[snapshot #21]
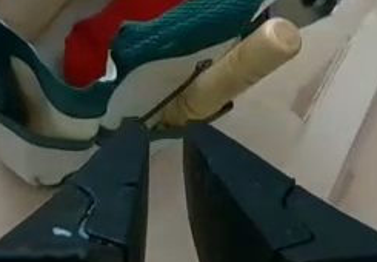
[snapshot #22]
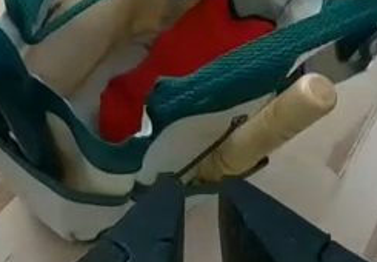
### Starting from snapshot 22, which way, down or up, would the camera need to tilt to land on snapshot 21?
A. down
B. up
A.

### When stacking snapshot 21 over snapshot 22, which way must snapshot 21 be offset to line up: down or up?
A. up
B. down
B.

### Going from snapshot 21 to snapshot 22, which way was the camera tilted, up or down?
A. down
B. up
B.

